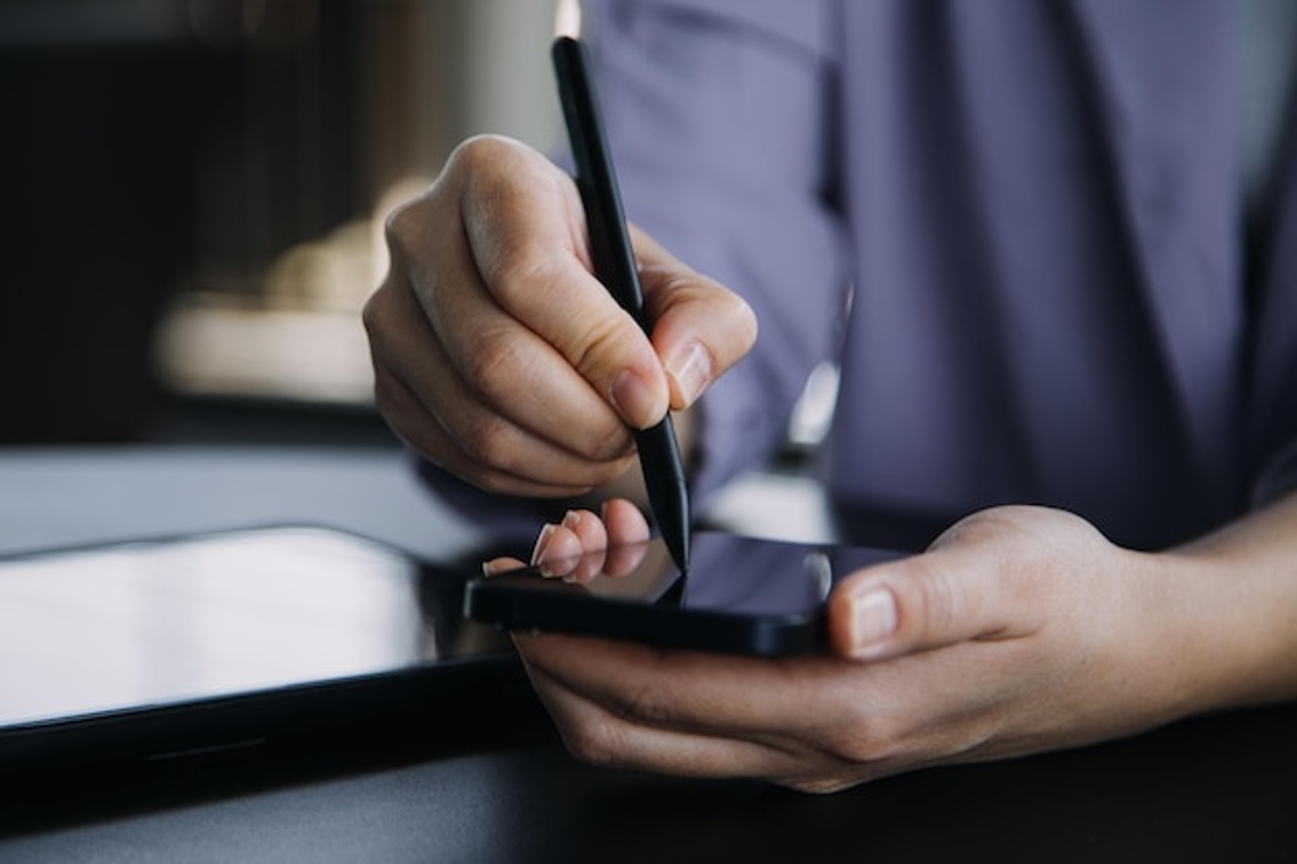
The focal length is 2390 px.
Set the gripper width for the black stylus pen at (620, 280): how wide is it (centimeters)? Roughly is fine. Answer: Around 1 cm across.
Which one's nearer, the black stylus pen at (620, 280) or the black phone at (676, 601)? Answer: Pretty sure it's the black phone.
